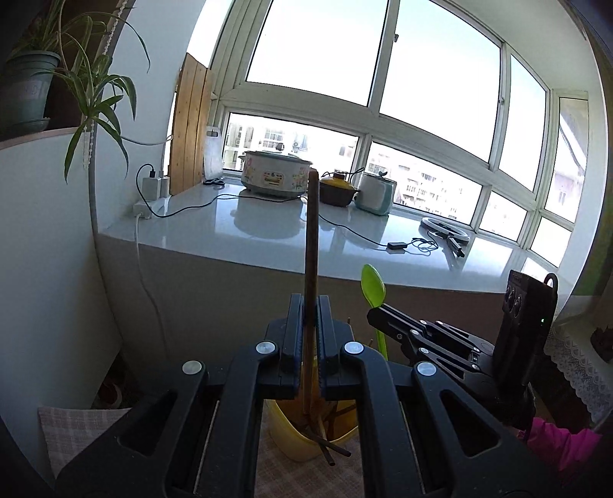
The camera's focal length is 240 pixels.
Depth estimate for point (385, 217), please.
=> 93.8 cm
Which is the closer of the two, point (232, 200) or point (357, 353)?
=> point (357, 353)
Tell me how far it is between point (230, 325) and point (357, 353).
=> 39.4 cm
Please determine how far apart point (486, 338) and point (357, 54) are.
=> 125.8 cm
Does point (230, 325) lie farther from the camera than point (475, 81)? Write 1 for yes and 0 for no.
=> 0
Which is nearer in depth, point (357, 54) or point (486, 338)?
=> point (486, 338)
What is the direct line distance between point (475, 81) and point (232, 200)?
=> 149.5 cm
